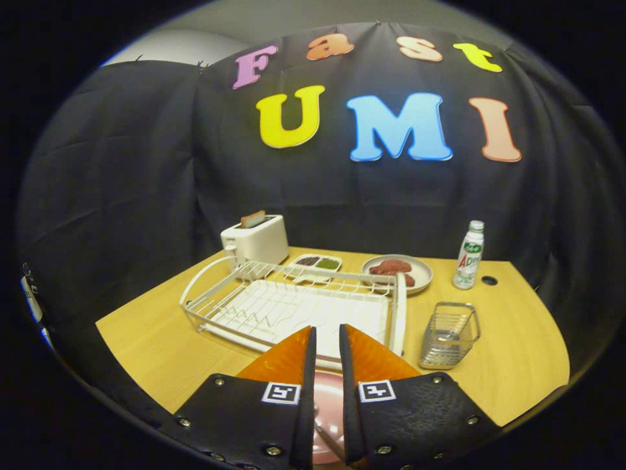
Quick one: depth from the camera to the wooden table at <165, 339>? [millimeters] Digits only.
328
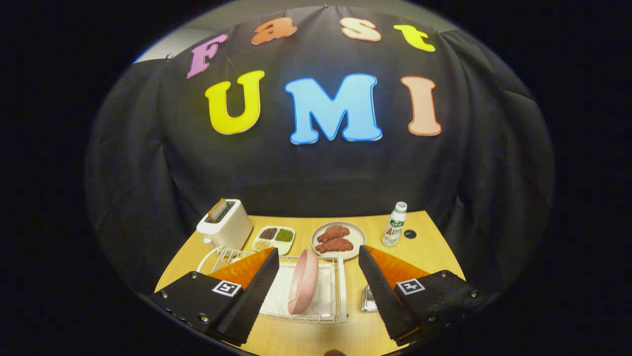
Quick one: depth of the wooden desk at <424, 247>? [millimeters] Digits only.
460
